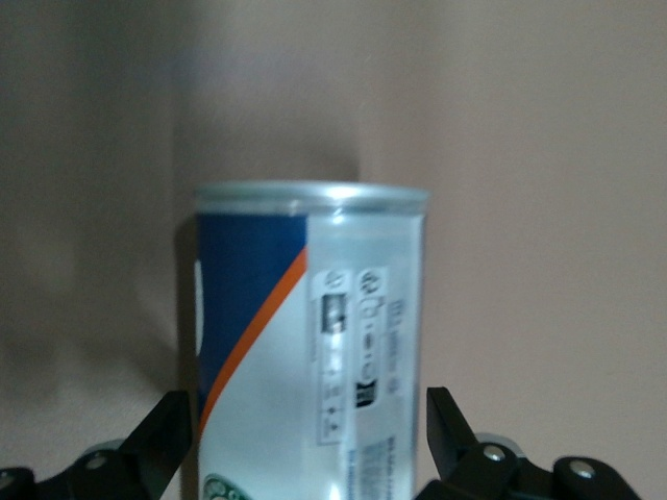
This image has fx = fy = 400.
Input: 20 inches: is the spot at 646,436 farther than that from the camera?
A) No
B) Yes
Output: A
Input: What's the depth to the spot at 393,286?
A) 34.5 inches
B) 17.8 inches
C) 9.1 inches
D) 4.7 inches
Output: D
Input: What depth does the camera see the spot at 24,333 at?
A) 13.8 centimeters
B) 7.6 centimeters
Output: A
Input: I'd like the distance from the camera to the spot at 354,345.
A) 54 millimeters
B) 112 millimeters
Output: B
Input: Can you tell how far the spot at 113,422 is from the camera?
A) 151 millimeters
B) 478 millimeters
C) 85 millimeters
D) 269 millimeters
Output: A
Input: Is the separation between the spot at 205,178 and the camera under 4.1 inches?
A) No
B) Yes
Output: A
